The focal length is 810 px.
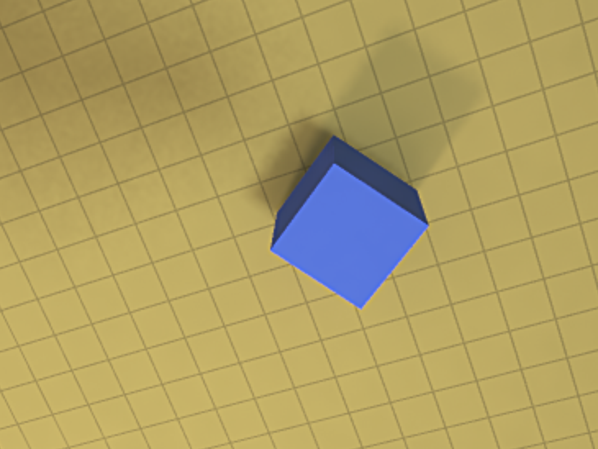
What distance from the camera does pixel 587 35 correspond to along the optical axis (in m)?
0.285

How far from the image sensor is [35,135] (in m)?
0.303

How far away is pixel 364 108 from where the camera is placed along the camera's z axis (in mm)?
296

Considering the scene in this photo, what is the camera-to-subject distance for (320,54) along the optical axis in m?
0.290

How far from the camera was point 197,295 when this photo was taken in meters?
0.325

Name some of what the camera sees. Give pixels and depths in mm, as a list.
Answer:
- block (348, 223): 272 mm
